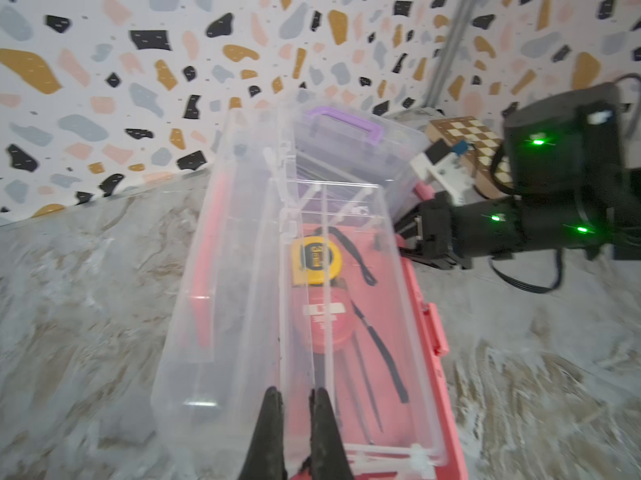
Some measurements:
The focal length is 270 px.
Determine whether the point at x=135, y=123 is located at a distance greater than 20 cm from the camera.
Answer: Yes
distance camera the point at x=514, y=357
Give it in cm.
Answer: Roughly 36.0 cm.
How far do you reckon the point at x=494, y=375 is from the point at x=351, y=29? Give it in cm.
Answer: Estimated: 60.1 cm.
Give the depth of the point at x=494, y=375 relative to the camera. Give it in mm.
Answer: The depth is 342 mm.
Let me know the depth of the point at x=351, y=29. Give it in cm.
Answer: Roughly 55.1 cm.
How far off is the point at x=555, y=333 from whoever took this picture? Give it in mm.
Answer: Approximately 390 mm.
